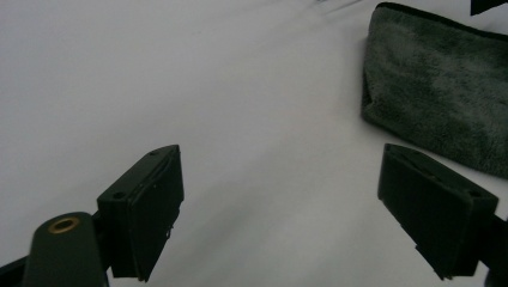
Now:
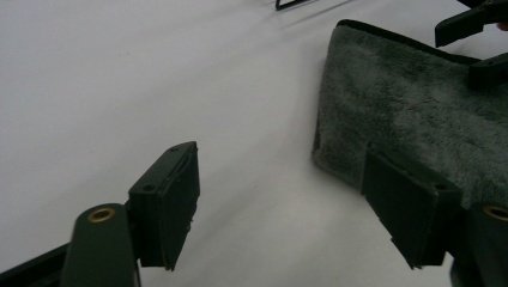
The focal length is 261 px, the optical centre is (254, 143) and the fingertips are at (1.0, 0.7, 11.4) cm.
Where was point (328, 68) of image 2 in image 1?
[371, 42]
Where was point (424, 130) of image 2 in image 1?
[460, 92]
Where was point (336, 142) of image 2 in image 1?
[386, 95]
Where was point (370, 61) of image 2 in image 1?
[408, 37]
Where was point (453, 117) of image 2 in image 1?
[485, 83]
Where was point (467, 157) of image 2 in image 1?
[500, 114]
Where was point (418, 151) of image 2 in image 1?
[456, 107]
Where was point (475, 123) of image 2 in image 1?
[505, 88]
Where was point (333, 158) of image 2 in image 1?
[385, 107]
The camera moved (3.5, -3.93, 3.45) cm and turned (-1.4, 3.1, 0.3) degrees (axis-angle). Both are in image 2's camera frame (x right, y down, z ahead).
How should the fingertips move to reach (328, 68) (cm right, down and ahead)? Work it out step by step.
Same point in image 1: (371, 42)
Lens distortion: small
Corrected for the turn = (371, 42) rotated by (1.4, -3.1, -0.3) degrees = (355, 36)
Parallax in y = 36 - 68 = -32 px
Pixels from centre = 36 - 143 = -107 px
Depth = (focal length · move down - pixels from centre · move ahead) / parallax = (261 · (-3.93) - (-107) · 3.45) / (-32) = (-1025.73 - (-369.15)) / (-32) = -656.58 / (-32) = 20.5 cm
Right of the camera = (x - centre x) · depth / focal length = (328 - 254) · 20.5 / 261 = 5.8 cm
Down from the camera = (y - centre y) · depth / focal length = (68 - 143) · 20.5 / 261 = -5.9 cm
From the fingertips = (right, down, depth) - fingertips = (5.8, -5.9, 20.5) - (1.0, 0.7, 11.4) = (4.8, -6.6, 9.1) cm
Between the fingers? no
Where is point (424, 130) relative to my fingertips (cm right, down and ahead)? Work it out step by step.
Same point in image 1: (460, 92)
Lens distortion: small
Corrected for the turn = (460, 92) rotated by (1.4, -3.1, -0.3) degrees = (439, 87)
Parallax in y = 87 - 130 = -43 px
Pixels from centre = 87 - 143 = -56 px
Depth = (focal length · move down - pixels from centre · move ahead) / parallax = (261 · (-3.93) - (-56) · 3.45) / (-43) = (-1025.73 - (-193.2)) / (-43) = -832.53 / (-43) = 19.4 cm
Right of the camera ≈ 12.8 cm
Down from the camera ≈ -1.0 cm
From the fingertips = (right, down, depth) - fingertips = (12.8, -1.0, 19.4) - (1.0, 0.7, 11.4) = (11.8, -1.7, 8.0) cm
Between the fingers? no
